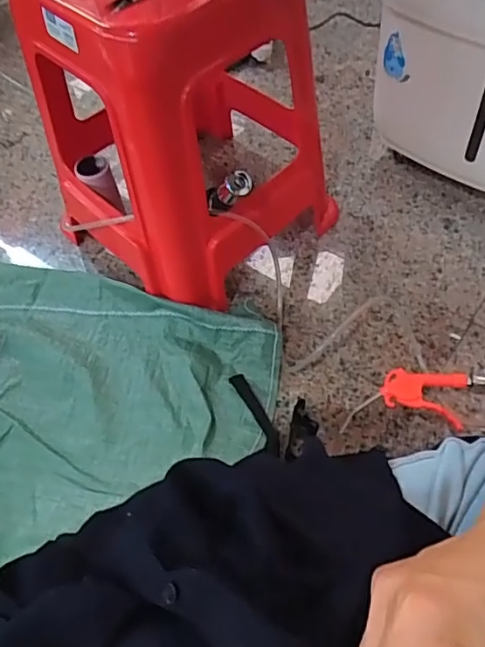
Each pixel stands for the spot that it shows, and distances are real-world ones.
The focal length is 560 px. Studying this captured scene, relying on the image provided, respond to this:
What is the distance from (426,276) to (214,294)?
1.270 feet

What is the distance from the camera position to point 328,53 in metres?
1.343

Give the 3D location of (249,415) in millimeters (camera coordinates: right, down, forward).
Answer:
(11, 141, 865)

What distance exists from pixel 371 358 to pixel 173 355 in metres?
0.327

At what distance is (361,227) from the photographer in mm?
1070

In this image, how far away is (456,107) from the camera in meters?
0.883

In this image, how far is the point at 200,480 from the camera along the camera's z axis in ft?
1.276

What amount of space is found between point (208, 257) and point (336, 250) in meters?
0.280

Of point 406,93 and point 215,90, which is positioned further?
point 215,90

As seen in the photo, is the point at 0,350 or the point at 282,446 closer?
the point at 282,446

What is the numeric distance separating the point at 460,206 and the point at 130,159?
25.86 inches

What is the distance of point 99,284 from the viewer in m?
0.996

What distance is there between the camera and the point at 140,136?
730 mm

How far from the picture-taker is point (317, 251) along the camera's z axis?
1.036 metres

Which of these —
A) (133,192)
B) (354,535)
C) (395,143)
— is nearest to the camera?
(354,535)

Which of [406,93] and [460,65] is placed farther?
[406,93]

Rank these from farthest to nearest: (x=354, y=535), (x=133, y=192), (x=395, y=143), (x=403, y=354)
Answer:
(x=395, y=143), (x=403, y=354), (x=133, y=192), (x=354, y=535)

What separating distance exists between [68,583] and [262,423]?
0.542 m

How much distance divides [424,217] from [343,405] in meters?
0.427

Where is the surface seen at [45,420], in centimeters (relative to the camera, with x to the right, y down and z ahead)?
(-31.1, 15.3, 89.0)

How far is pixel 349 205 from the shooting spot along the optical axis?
3.629 feet

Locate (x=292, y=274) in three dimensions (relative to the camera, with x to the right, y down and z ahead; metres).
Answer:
(0.091, -0.091, 1.020)

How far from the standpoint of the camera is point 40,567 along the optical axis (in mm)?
355
